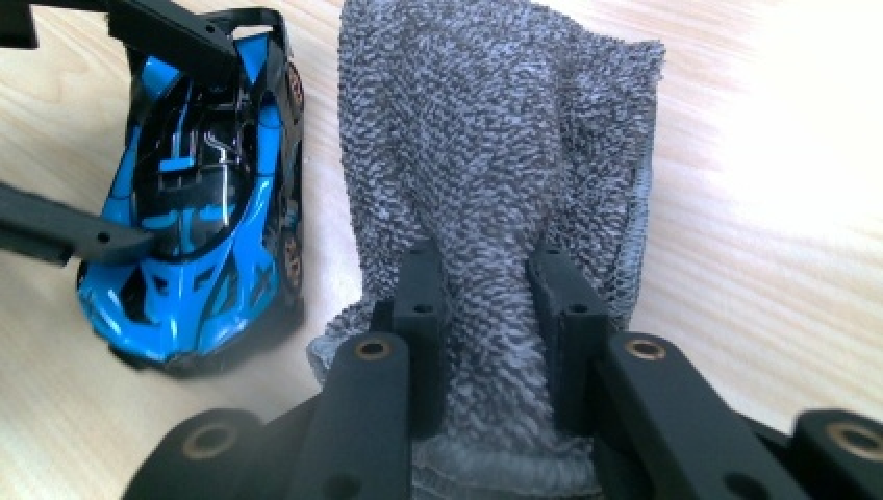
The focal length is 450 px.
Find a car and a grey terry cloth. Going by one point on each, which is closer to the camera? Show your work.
Car: pixel (207, 182), depth ≈ 15.5 cm
Grey terry cloth: pixel (498, 101), depth ≈ 8.6 cm
Depths: 8.6 < 15.5
Closer to the camera: grey terry cloth
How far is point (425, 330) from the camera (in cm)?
6.4
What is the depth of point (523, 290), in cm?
7.6
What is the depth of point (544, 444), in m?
0.069
